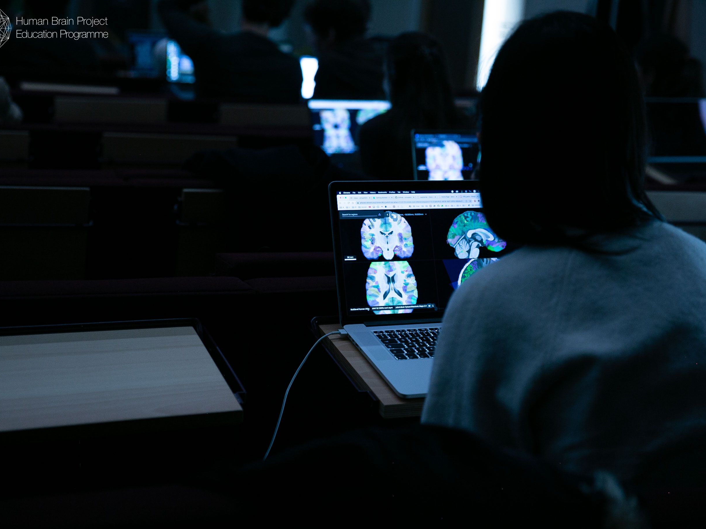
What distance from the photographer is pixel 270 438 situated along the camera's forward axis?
171 cm

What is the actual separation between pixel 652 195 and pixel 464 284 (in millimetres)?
1657

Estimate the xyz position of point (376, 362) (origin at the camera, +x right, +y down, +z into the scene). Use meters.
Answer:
(0.04, 0.17, 1.26)

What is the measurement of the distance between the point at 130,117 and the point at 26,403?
117 inches

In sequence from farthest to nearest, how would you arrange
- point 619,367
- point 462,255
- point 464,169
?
point 464,169 → point 462,255 → point 619,367

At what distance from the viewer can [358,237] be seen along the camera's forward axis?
1.46m

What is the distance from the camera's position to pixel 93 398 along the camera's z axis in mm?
1036

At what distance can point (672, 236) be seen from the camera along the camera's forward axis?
816 mm

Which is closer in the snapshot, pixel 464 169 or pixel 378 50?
pixel 464 169

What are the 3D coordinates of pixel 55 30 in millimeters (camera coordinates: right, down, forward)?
(-1993, -1572, 4824)

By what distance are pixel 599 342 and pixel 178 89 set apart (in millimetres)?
6875

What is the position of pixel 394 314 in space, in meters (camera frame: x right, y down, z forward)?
(0.08, 0.10, 1.47)

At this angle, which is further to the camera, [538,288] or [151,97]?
[151,97]

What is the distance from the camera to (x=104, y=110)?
12.1ft

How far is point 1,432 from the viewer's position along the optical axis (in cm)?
92

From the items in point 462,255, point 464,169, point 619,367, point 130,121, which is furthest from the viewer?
point 130,121

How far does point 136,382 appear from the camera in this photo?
1.10m

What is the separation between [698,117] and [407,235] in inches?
98.1

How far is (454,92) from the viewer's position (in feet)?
17.6

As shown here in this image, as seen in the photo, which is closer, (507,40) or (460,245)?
(507,40)

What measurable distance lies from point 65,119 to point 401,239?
2.71 m

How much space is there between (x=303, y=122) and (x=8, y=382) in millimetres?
2845

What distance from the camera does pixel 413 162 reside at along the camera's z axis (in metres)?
2.32
